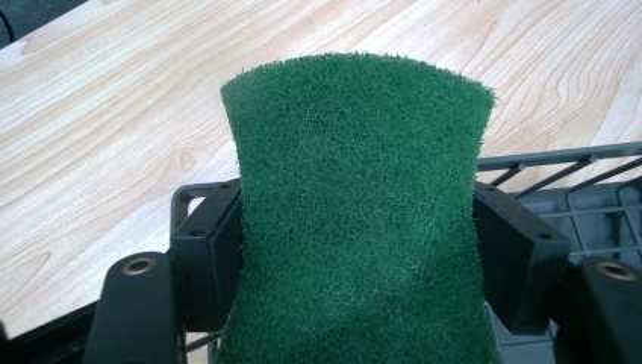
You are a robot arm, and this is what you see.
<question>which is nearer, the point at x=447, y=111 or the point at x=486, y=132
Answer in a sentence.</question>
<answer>Looking at the point at x=447, y=111 and the point at x=486, y=132, the camera sits closer to the point at x=447, y=111.</answer>
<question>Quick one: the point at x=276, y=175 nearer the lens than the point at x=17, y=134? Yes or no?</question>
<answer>Yes</answer>
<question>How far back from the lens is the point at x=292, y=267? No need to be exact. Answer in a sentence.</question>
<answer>Along the camera's viewing axis, the point at x=292, y=267 is 71 mm out.</answer>
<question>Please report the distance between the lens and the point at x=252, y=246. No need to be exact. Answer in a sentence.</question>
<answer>The point at x=252, y=246 sits 74 mm from the camera.</answer>
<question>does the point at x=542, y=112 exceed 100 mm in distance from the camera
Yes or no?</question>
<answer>Yes</answer>
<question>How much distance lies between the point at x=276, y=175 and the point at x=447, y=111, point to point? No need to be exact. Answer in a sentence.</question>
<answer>As the crow flies, the point at x=276, y=175 to the point at x=447, y=111 is 42 mm.</answer>
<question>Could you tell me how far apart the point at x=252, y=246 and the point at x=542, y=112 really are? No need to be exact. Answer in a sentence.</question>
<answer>The estimated distance from the point at x=542, y=112 to the point at x=252, y=246 is 249 mm.</answer>
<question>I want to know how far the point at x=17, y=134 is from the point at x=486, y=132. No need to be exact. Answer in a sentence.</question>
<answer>A string stretched from the point at x=17, y=134 to the point at x=486, y=132 would measure 341 mm.</answer>
